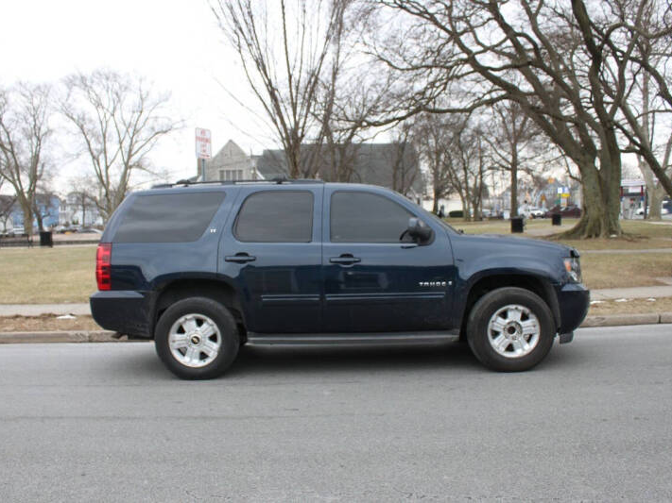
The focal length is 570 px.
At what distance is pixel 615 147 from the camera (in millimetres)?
24360

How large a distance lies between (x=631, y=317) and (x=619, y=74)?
50.2ft

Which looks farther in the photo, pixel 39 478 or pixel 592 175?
pixel 592 175

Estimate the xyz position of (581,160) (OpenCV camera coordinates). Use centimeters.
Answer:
(1031, -381, 2408)

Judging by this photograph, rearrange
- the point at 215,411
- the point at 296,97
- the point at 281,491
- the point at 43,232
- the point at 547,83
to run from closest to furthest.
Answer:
the point at 281,491 < the point at 215,411 < the point at 296,97 < the point at 547,83 < the point at 43,232

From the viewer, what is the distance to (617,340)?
7.28m

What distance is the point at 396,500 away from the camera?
3114mm

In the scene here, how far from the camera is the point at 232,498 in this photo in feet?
10.4

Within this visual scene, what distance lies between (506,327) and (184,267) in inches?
126

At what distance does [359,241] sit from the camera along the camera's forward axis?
5678 millimetres

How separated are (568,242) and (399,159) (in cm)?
2912

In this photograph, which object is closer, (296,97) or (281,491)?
(281,491)

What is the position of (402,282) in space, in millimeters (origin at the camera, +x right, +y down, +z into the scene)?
(643, 304, 5569)

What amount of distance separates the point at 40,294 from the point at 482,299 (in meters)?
9.65

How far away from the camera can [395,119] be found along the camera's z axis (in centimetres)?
1971

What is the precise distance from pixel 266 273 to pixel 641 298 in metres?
7.24

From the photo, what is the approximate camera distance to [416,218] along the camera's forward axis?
5.53 metres

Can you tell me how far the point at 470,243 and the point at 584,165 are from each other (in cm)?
2090

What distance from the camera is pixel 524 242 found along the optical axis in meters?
5.79

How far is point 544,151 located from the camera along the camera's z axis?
136 ft

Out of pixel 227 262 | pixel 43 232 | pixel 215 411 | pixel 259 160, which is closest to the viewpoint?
pixel 215 411

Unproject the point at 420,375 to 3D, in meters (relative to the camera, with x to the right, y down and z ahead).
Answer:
(0.84, 1.24, 5.72)

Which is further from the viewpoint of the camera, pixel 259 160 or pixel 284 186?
pixel 259 160
